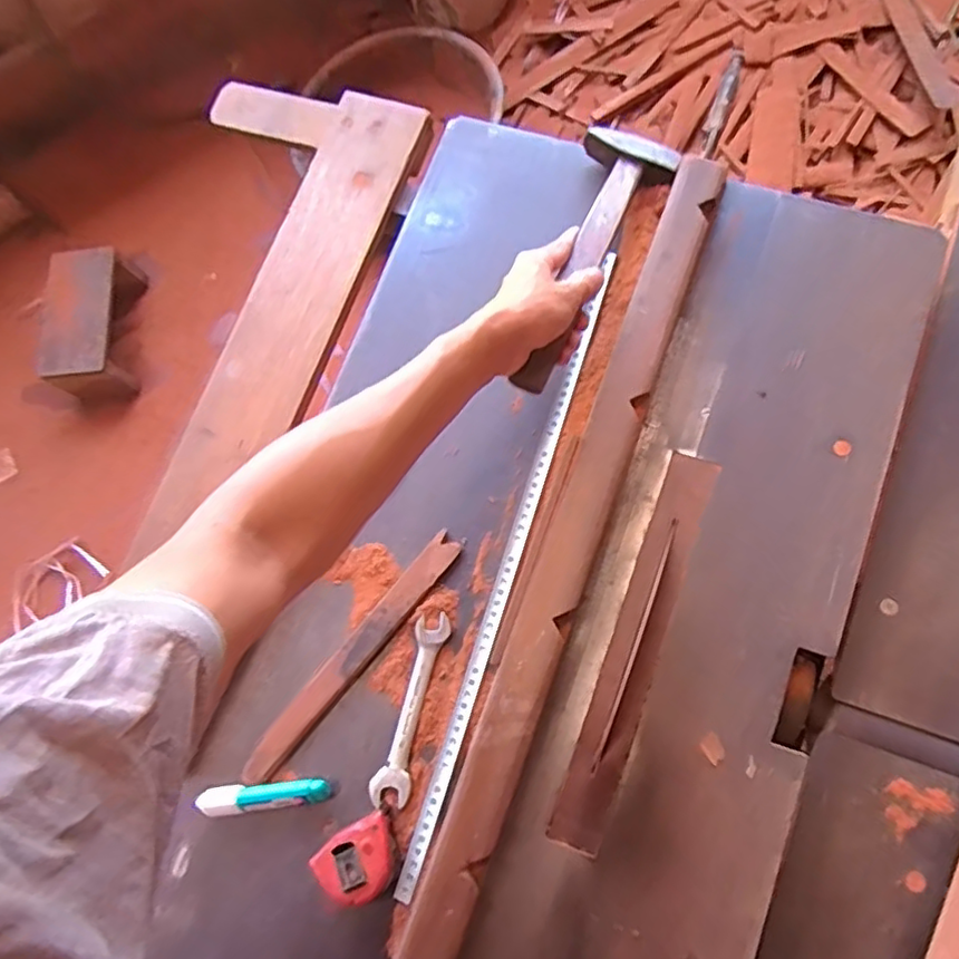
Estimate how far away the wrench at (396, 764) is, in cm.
56.2
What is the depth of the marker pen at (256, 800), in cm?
55.0
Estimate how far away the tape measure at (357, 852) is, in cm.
52.9
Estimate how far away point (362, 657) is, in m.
0.569
